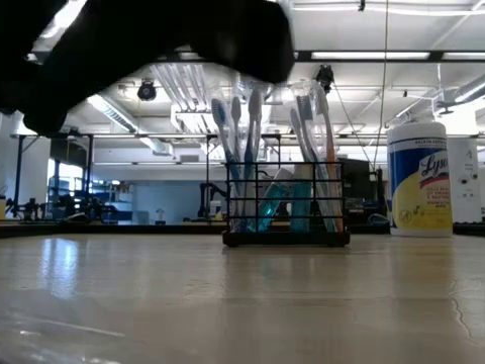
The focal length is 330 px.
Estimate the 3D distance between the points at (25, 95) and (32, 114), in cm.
36.9
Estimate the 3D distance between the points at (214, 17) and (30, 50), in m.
0.438
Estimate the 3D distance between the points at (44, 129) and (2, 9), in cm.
42.9
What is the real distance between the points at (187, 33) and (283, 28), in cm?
5.3
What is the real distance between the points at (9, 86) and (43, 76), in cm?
34.1
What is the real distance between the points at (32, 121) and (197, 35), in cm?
42.7
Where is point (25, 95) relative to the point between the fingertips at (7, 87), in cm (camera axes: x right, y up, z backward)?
0.0, 0.0, -0.8
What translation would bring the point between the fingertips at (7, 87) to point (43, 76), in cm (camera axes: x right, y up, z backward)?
0.5, 0.6, -0.8
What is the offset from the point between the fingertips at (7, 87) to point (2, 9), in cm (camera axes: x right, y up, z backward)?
1.0, 1.4, 1.5
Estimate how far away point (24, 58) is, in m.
0.432
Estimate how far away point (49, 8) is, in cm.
8.1
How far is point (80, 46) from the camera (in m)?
0.104
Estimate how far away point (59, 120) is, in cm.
47.6
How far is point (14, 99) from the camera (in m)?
0.376
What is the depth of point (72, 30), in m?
0.108
